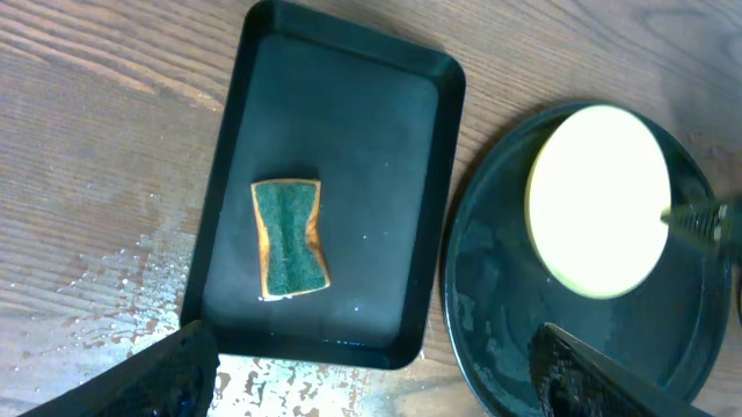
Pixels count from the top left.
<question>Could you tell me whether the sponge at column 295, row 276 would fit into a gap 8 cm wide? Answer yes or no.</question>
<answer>Yes.</answer>
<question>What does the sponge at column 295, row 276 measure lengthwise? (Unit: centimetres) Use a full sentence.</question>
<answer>Lengthwise, the sponge at column 295, row 276 comes in at around 9.0 cm.</answer>
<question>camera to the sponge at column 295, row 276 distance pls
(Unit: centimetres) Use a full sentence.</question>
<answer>From where the picture was taken, the sponge at column 295, row 276 is about 29.3 cm away.</answer>
